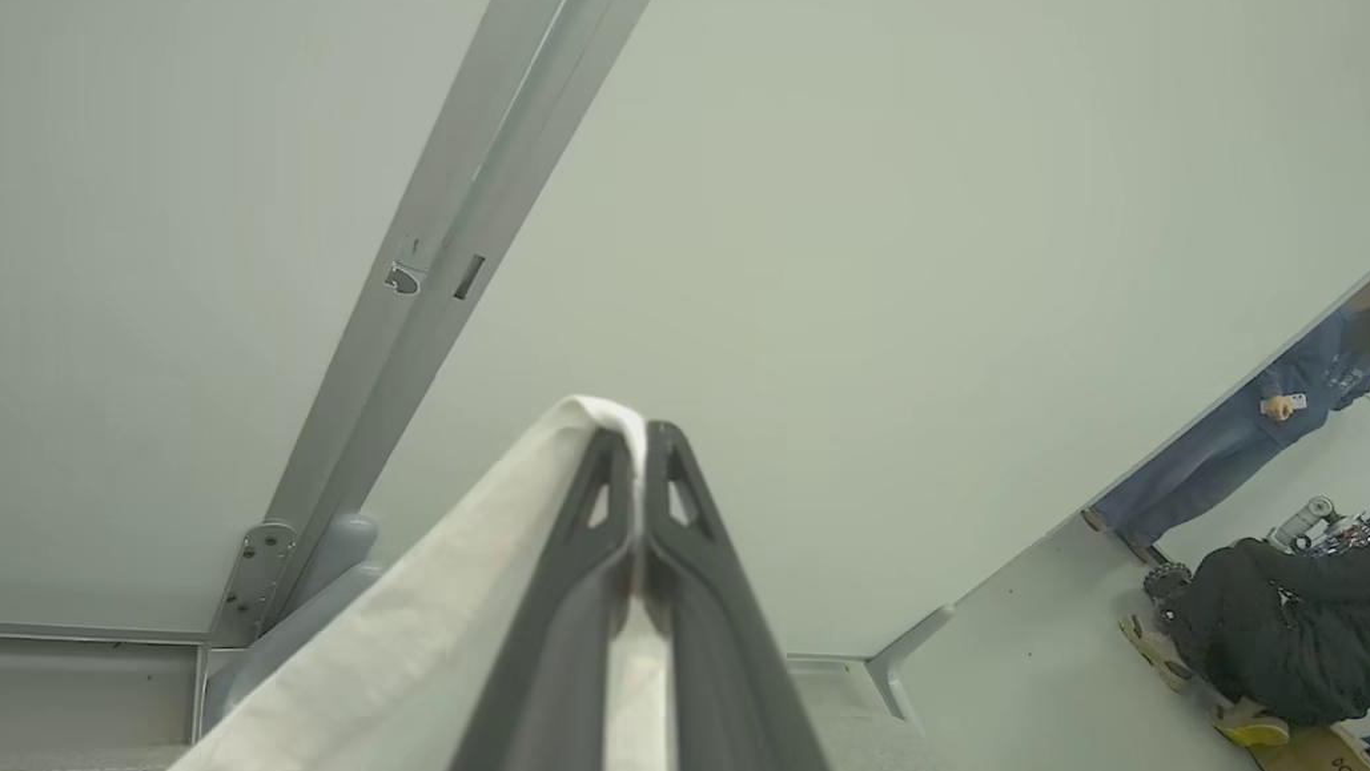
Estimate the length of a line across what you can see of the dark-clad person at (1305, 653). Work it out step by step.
Real span: about 53.0 cm
Edges: (1292, 555), (1315, 724)
Span in pixels = sqrt((1315 - 1292)^2 + (724 - 555)^2) = 171 px
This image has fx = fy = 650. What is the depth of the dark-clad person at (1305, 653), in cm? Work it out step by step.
Distance from the camera = focal length * real span / span in pixels = 650 * 53.0 / 171 = 201.5 cm
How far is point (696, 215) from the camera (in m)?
0.449
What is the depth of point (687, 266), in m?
0.476
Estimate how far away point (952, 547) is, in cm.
95.9
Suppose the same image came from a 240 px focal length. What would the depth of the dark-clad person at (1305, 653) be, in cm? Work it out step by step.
Distance from the camera = focal length * real span / span in pixels = 240 * 53.0 / 171 = 74.4 cm
